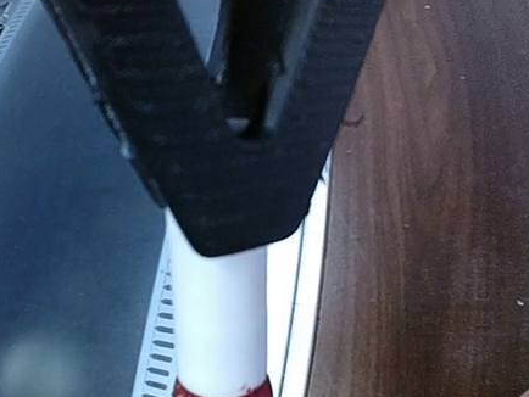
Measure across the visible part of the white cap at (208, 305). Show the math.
True size ≈ 1.4 cm
Edges: (173, 305), (265, 305)
Size in the image = 265 − 173 = 92 px
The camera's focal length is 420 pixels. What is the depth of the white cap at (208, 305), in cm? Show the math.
Distance from the camera = focal length × true size ÷ size in the image = 420 × 1.4 ÷ 92 = 6.4 cm
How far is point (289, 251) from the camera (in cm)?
30.9
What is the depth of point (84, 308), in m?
0.34
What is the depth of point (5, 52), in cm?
52.9
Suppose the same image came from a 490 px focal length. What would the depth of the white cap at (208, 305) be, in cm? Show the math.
Distance from the camera = focal length × true size ÷ size in the image = 490 × 1.4 ÷ 92 = 7.5 cm
